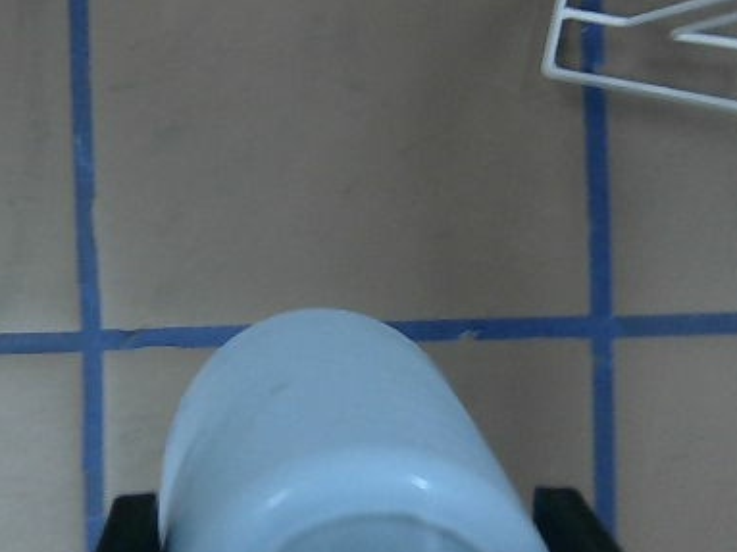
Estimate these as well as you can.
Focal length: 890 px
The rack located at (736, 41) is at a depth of 41 centimetres.
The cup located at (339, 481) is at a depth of 14 centimetres.
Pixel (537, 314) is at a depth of 42 centimetres.
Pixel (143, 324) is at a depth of 42 centimetres.
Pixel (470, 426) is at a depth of 18 centimetres.
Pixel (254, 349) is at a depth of 19 centimetres.
